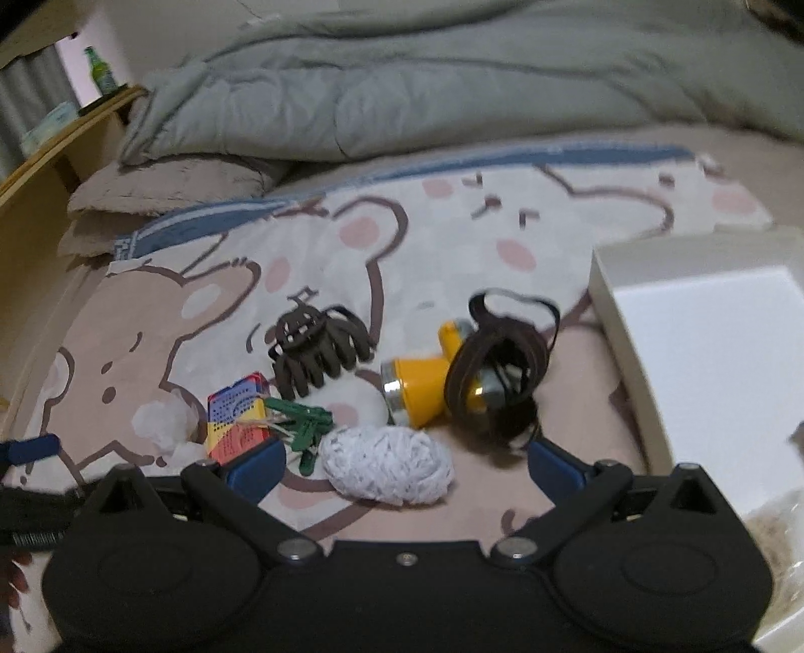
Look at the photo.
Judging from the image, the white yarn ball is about 7.6cm long.
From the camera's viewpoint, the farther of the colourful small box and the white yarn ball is the colourful small box.
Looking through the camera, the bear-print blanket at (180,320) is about 39.3cm away.
